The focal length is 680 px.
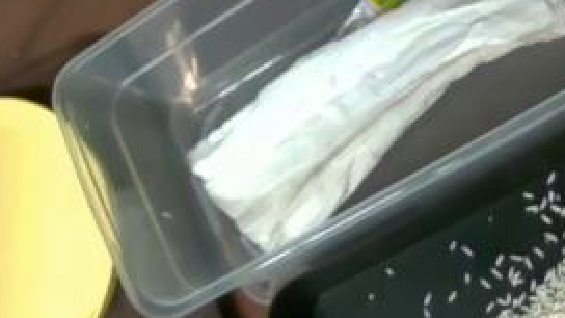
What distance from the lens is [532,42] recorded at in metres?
0.335

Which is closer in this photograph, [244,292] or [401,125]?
[401,125]

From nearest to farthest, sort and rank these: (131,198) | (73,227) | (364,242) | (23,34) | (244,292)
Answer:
(131,198) < (364,242) < (244,292) < (73,227) < (23,34)

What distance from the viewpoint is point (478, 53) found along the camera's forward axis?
1.095ft

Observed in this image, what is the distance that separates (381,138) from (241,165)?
7.4cm

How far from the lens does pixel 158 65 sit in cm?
35.5

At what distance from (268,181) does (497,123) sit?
0.405ft

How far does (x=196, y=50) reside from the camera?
35.7 centimetres

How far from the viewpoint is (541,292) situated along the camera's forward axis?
33.0 cm

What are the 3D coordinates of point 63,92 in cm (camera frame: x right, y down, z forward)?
(-9.9, -3.0, 32.9)

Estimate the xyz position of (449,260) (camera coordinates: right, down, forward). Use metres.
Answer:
(0.090, 0.054, 0.351)

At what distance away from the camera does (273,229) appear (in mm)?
362

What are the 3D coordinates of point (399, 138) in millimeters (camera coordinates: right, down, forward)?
(64, -11, 361)

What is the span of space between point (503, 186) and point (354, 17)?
117mm

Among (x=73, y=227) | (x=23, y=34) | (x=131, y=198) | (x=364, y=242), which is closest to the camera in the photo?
(x=131, y=198)

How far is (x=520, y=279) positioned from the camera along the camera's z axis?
335 millimetres

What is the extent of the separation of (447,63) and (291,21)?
8.8 cm

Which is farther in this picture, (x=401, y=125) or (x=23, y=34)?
(x=23, y=34)

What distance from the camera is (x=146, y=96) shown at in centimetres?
36.9

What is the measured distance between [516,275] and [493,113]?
0.086 metres

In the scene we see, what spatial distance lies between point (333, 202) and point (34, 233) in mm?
212

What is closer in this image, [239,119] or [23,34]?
[239,119]

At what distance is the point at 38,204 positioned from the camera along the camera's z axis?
45.9cm
